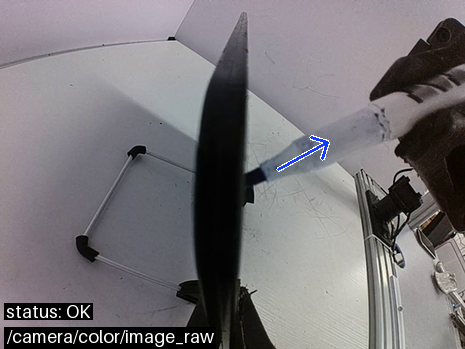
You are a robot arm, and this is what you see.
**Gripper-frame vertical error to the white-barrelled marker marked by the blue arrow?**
up 7.2 centimetres

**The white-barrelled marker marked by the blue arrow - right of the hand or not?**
yes

